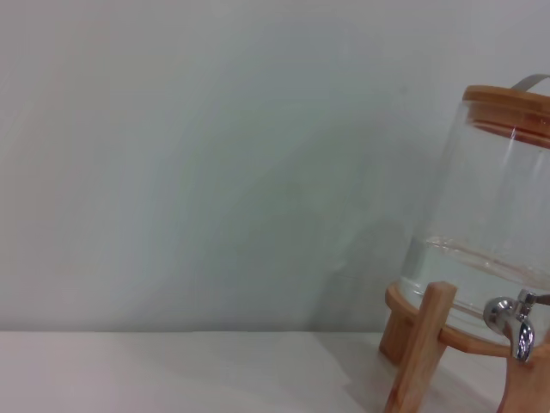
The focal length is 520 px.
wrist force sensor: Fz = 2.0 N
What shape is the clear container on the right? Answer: It's roughly cylindrical, though cut off by the right edge of the photo.
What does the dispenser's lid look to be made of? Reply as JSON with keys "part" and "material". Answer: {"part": "lid", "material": "wood"}
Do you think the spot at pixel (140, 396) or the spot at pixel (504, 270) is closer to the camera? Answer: the spot at pixel (140, 396)
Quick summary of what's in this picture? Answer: A clear drink dispenser with a metal tap, partly filled with clear liquid, sits on a support at the right of a white surface against a plain pale wall.
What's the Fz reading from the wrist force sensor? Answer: The wrist force sensor reads Fz = 2.0 N.
